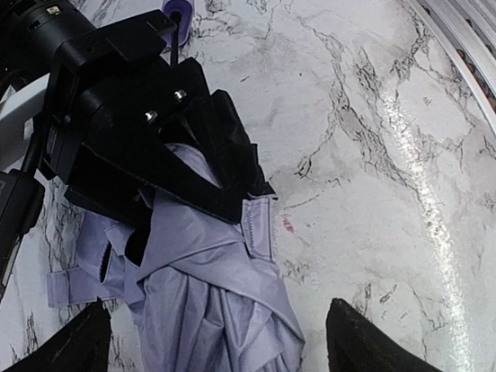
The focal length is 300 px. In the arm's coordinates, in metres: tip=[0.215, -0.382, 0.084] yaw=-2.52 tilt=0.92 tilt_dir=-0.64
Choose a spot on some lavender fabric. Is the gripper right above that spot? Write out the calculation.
Lavender fabric: pixel (205, 296)
Where the gripper would land: (232, 317)
Offset right in the picture ~ -0.009 m
Offset up in the picture ~ 0.009 m
Picture right, in the arm's axes = (cos(yaw), sin(yaw)) = (cos(-2.52), sin(-2.52)) = (-0.813, -0.582)
Picture up, in the arm's axes = (-sin(yaw), cos(yaw)) = (0.582, -0.813)
Move = offset right * picture right + offset up * picture up = -0.009 * (-0.813, -0.582) + 0.009 * (0.582, -0.813) = (0.013, -0.002) m
New position = tip + move = (0.215, -0.382) + (0.013, -0.002) = (0.228, -0.384) m
Length of the move = sqrt(0.013**2 + (-0.002)**2) = 0.013 m
Lined up (within 0.02 m)? 0.013 < 0.02, so yes
